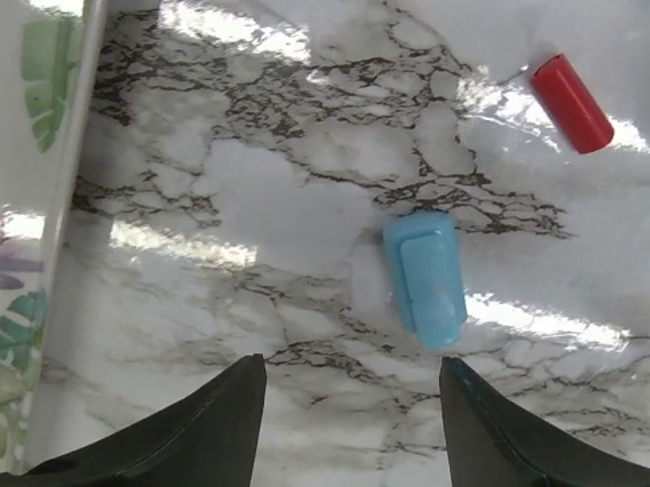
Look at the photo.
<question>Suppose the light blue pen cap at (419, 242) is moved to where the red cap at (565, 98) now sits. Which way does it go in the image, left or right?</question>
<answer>Right.</answer>
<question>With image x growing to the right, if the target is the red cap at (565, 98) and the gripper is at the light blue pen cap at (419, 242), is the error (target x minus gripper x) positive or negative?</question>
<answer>Positive.</answer>
